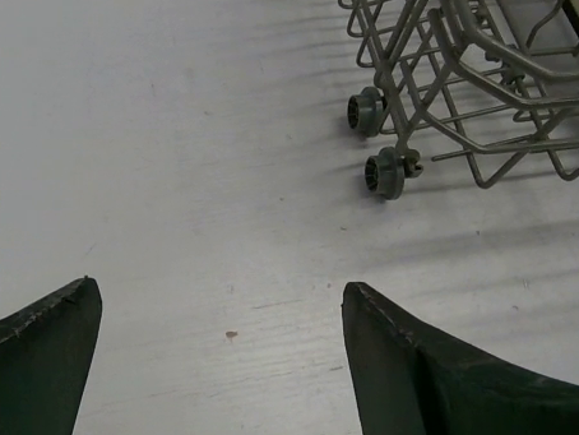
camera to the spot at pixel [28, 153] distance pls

approximately 34.3 cm

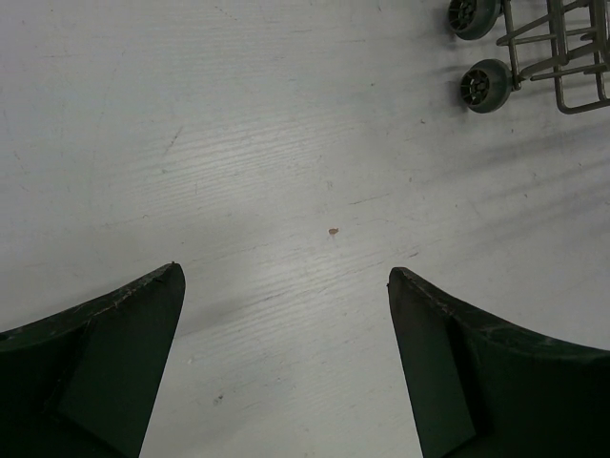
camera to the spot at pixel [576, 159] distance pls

approximately 33.9 cm

